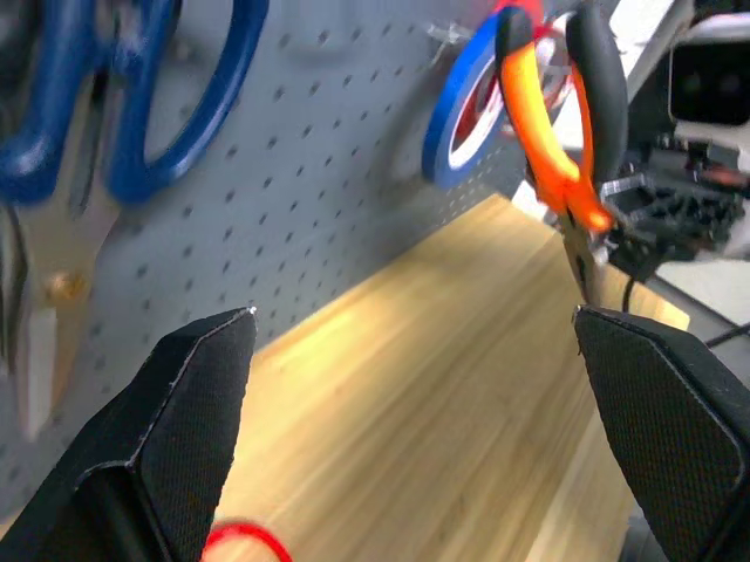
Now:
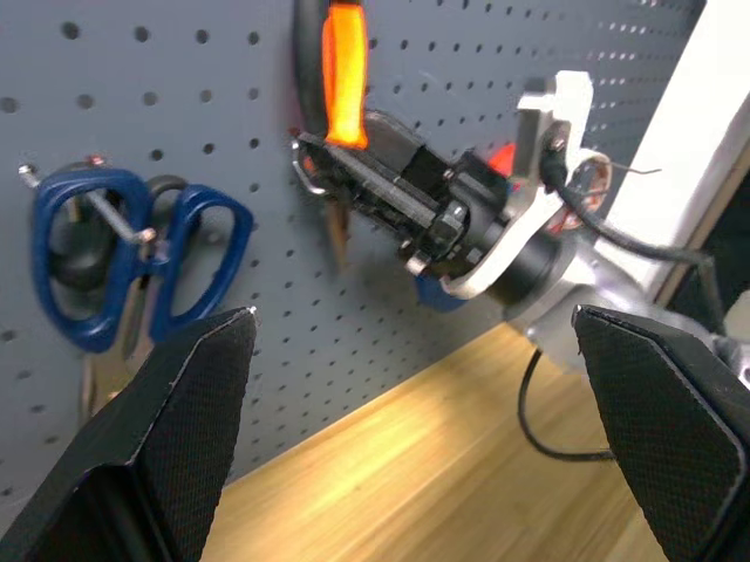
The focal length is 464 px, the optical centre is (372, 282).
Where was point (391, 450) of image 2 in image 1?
[369, 348]
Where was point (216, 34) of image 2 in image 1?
out of view
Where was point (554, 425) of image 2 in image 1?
[525, 316]
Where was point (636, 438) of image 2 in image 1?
on the gripper
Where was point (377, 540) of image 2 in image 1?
[368, 442]
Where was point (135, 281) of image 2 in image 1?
[87, 82]
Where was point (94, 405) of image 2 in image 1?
[21, 300]
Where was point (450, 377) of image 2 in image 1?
[419, 270]
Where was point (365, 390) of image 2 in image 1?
[335, 284]
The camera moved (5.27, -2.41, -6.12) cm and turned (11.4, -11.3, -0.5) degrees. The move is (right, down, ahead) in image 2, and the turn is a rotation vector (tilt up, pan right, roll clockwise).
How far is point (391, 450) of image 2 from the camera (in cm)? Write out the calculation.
Match in image 1: (369, 348)
Lens distortion: small
Without the rotation = (369, 348) rotated by (-11.4, 11.3, 0.5) degrees = (463, 449)
Shift in x = 463 - 391 = 72 px
Pixels from centre = 463 - 372 = 91 px
Depth = (focal length * move right - pixels from centre * move ahead) / shift = (464 * 5.27 - 91 * (-6.12)) / 72 = (2445.28 - (-556.92)) / 72 = 3002.2 / 72 = 41.7 cm
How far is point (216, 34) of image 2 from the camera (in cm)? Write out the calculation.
Match in image 1: out of view, so can't triangulate
Depth by eye ~ 19.8 cm
